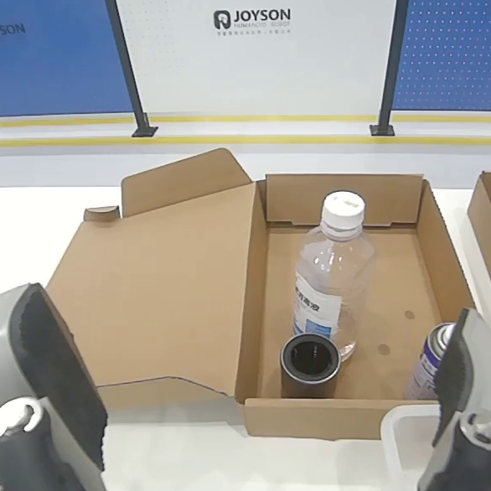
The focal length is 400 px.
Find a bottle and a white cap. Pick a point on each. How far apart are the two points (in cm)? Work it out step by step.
Bottle: pixel (335, 261), depth ≈ 31.2 cm
White cap: pixel (343, 209), depth ≈ 28.8 cm
Gap across the image ≈ 3.6 cm
Depth gap = 31.2 - 28.8 = 2.4 cm
Total distance = √(gap across the image² + depth gap²) = √(3.6² + 2.4²) = 4.3 cm
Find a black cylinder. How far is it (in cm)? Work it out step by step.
Location: (309, 356)
Edges: (310, 333), (310, 397)
Apparent size = 397 - 333 = 64 px
Actual size ≈ 5.4 cm
Depth = focal length × actual size / apparent size = 400 × 5.4 / 64 = 33.8 cm
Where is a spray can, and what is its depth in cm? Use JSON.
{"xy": [421, 387], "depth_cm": 34.1}
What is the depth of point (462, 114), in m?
2.314
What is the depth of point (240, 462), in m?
0.354
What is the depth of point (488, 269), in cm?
47.6
